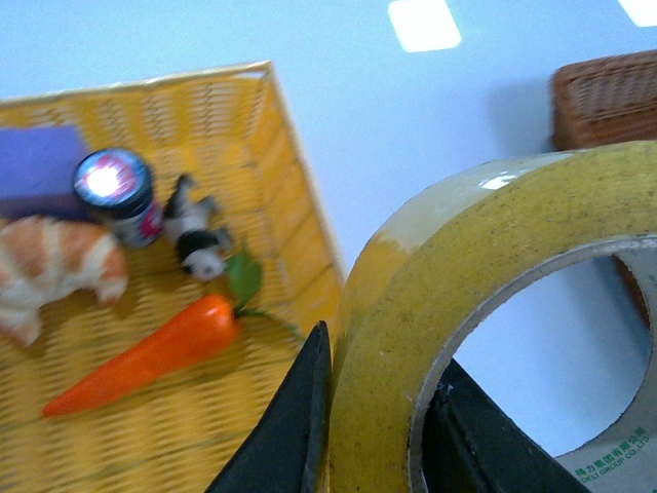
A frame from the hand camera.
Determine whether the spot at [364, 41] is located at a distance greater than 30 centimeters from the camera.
Yes

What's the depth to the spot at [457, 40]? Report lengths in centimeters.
About 48.9 centimeters

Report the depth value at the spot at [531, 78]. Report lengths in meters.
About 0.477 meters

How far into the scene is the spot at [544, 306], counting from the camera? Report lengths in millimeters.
About 369 millimeters

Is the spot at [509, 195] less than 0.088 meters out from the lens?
Yes

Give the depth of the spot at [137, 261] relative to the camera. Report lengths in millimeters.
About 324 millimeters

